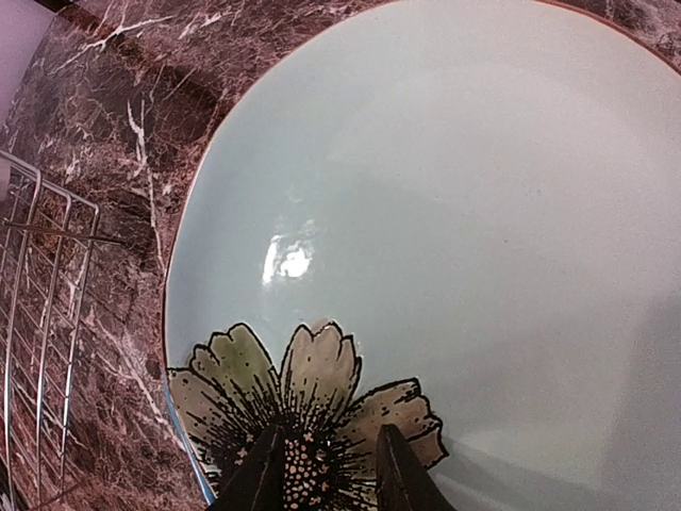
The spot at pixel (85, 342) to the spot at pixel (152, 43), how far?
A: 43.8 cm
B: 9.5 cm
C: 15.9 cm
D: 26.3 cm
D
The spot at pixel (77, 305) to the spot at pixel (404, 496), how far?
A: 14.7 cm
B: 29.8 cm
B
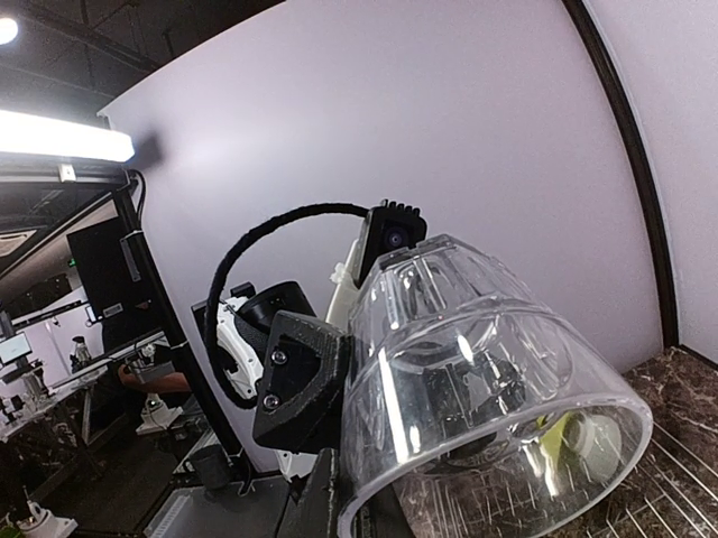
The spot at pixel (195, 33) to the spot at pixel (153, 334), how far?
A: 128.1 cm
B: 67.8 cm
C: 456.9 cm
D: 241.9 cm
D
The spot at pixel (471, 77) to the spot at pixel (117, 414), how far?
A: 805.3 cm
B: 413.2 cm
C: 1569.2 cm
B
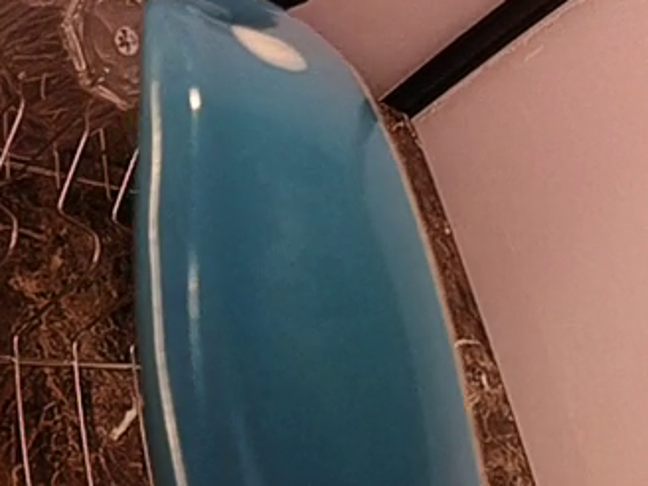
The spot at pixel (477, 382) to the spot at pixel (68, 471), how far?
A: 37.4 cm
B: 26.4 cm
A
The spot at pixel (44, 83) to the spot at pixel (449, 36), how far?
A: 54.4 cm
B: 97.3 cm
A
